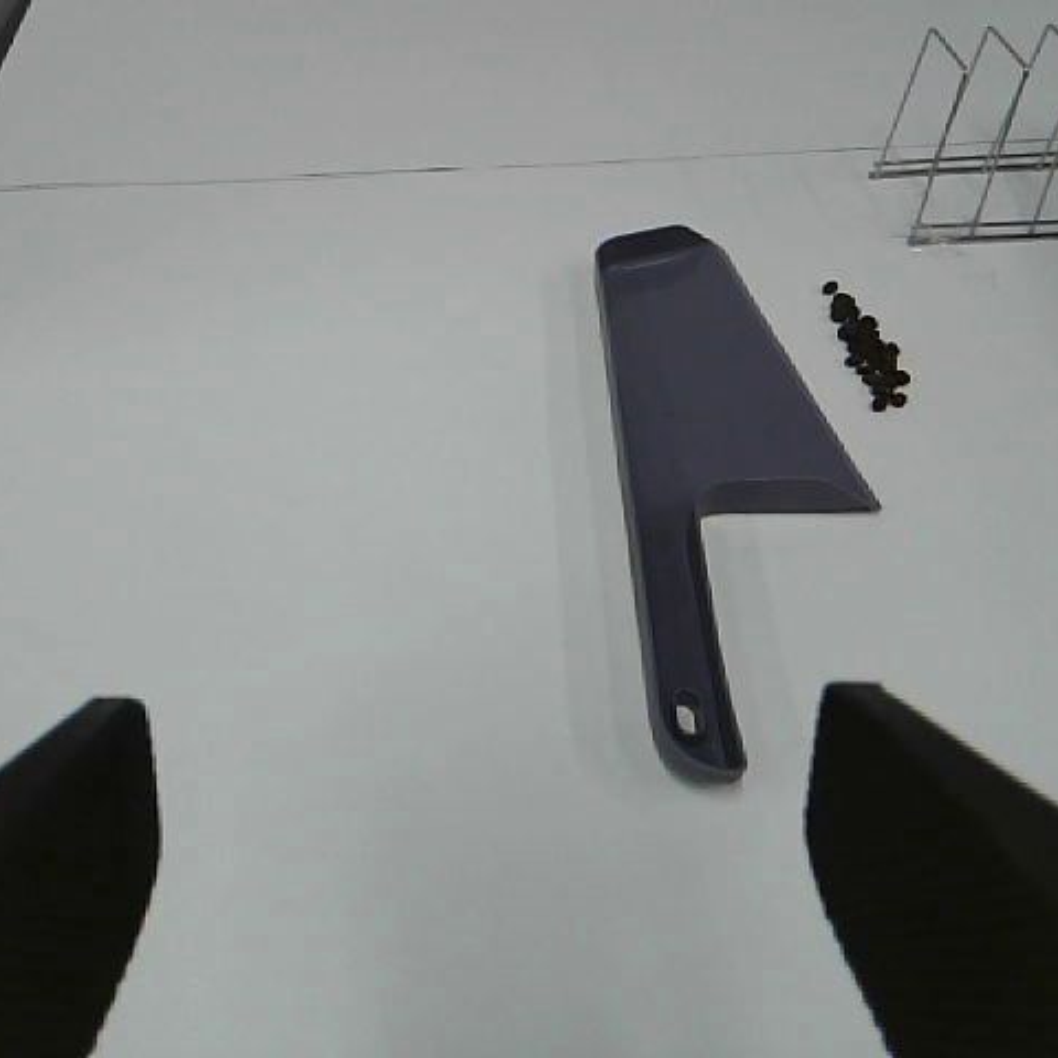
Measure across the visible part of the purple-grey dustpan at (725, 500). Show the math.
Real size ≈ 11.5 cm
Edge pixels: (626, 513), (866, 484)
Size in pixels = √((866 - 626)² + (513 - 484)²) = 242 px
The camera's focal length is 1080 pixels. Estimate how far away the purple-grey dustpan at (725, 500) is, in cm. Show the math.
Depth = focal length × real size / size in pixels = 1080 × 11.5 / 242 = 51.3 cm
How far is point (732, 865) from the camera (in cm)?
37.8
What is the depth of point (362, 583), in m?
0.468
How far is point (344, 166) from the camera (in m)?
0.714
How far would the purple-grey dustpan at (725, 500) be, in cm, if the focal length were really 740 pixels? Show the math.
Depth = focal length × real size / size in pixels = 740 × 11.5 / 242 = 35.2 cm
